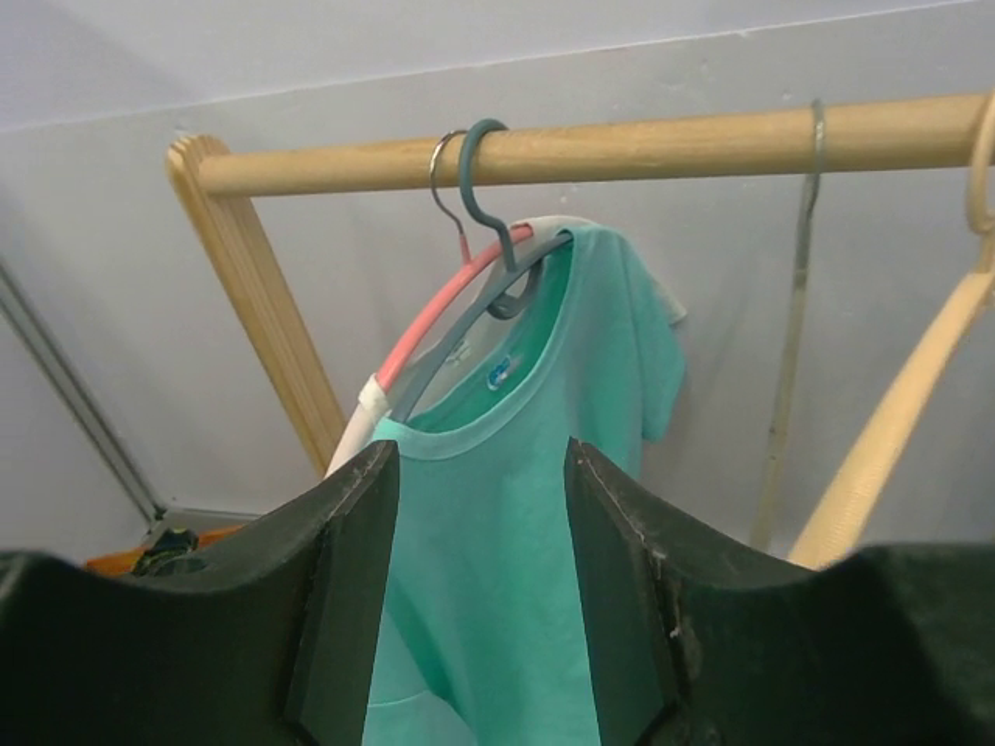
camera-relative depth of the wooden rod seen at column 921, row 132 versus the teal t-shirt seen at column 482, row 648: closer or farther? closer
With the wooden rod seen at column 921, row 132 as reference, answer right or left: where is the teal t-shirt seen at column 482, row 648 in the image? left
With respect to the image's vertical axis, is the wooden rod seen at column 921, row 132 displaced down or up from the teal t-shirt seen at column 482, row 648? up
